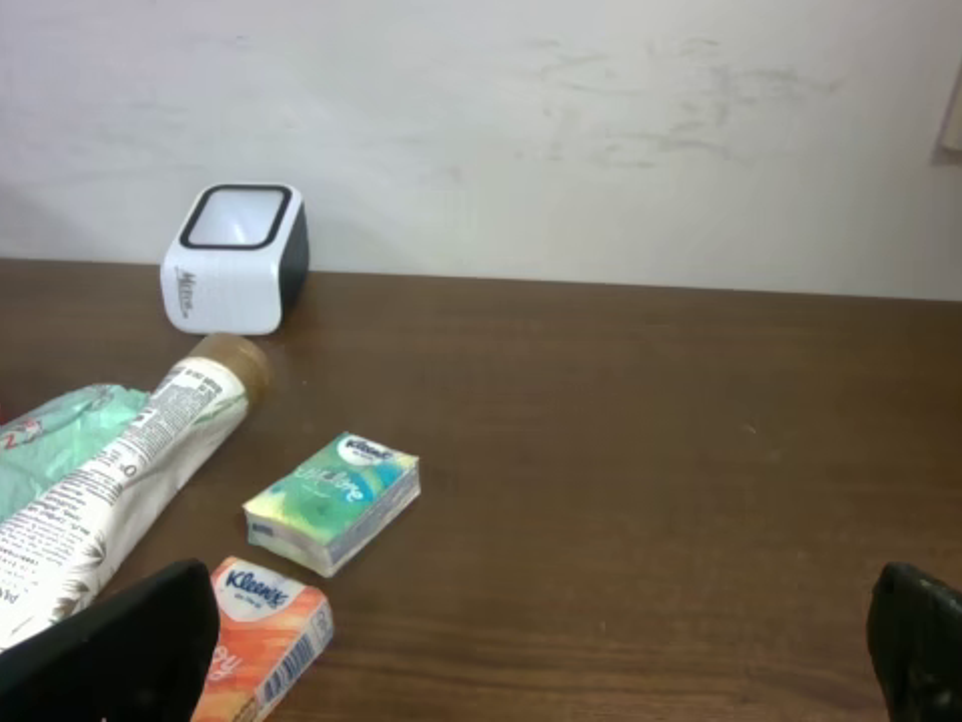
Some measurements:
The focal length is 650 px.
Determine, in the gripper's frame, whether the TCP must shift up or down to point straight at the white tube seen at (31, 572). down
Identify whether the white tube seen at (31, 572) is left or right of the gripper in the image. left
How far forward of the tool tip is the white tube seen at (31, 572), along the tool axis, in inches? 5.2 in
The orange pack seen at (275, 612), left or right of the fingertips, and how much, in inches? 4.2 in left
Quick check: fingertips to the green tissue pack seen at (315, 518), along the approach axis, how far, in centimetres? 17.3 cm
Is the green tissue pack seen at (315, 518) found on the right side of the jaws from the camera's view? no
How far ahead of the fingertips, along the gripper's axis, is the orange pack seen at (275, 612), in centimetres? 12.4 cm
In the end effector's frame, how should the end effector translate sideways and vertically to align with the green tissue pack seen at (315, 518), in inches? 4.1 in left / 4.8 in down
